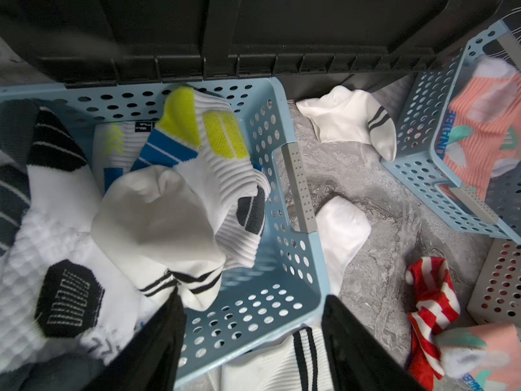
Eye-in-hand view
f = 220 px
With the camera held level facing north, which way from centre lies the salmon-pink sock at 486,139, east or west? east
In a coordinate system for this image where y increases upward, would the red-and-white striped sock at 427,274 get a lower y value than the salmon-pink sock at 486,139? yes
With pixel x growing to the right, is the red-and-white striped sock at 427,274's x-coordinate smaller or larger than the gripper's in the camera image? larger
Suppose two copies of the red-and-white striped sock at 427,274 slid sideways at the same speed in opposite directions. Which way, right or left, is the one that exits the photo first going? right
